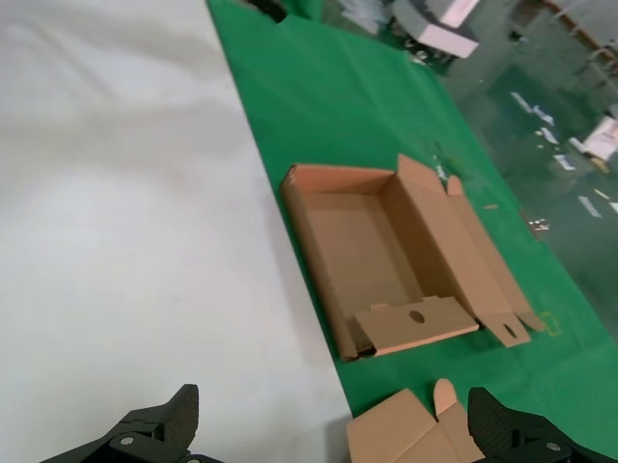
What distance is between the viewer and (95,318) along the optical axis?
31.8 cm

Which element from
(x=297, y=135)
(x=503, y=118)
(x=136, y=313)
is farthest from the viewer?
(x=503, y=118)

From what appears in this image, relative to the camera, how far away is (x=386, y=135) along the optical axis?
71.3 centimetres

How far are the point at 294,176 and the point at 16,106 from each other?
1.004 feet

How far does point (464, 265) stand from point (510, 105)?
332.9 cm

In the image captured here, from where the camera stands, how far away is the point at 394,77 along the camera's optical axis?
0.870m

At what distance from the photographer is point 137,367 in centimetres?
31.2

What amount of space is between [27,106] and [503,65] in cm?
434.7

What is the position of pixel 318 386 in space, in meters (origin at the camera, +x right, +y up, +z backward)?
(0.007, -0.151, -0.375)

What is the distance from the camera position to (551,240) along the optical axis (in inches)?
92.51

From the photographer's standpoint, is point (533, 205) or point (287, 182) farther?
point (533, 205)

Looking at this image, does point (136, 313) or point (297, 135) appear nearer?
point (136, 313)

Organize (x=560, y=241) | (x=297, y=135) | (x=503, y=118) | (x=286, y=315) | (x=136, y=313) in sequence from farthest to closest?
(x=503, y=118) > (x=560, y=241) > (x=297, y=135) > (x=286, y=315) > (x=136, y=313)

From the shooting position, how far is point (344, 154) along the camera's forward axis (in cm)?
61.9

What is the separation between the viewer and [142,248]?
372mm

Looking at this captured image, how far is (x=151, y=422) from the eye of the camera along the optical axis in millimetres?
109

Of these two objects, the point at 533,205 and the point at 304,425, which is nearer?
the point at 304,425

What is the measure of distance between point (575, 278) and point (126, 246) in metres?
2.585

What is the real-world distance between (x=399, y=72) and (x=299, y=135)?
0.441 meters

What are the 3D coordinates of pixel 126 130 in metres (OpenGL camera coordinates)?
(-0.218, 0.122, -0.442)

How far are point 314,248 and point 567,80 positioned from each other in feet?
17.164

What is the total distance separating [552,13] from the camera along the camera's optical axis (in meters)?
5.700

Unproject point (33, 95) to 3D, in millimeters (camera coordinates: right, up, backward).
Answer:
(-304, 151, -409)
